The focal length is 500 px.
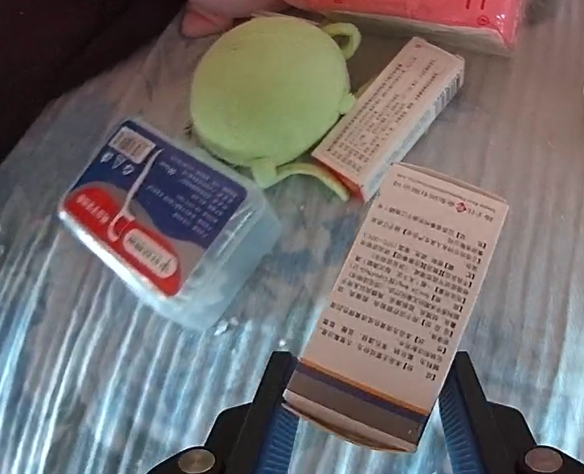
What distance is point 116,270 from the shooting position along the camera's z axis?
0.182 m

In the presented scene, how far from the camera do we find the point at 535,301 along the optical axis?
0.538ft

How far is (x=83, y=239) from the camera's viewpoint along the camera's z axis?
191mm

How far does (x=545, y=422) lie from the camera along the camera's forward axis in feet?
0.480

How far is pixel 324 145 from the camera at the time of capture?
0.627 ft

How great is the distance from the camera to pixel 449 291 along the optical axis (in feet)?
0.322

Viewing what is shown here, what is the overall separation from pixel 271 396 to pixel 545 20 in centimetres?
22.7

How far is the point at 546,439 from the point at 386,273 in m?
0.100

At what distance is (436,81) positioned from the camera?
7.43 inches

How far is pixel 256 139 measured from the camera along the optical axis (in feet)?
0.605

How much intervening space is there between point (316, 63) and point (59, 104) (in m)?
0.180

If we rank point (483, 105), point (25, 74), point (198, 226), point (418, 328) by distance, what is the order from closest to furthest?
point (418, 328) < point (198, 226) < point (483, 105) < point (25, 74)

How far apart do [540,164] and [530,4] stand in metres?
0.089

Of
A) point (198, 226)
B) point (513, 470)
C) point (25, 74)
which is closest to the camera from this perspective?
point (513, 470)

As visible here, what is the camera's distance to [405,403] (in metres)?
0.092

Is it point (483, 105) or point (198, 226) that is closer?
point (198, 226)

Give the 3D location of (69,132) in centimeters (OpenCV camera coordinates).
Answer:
(-13.0, -5.9, 26.1)

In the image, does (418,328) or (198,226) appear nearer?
(418,328)

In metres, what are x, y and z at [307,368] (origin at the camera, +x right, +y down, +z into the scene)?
(0.003, 0.026, 0.097)

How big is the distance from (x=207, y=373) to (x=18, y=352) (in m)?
0.108

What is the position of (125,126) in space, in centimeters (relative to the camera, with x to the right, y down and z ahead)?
(-7.4, -4.8, 20.6)

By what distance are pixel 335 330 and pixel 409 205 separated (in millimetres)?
33
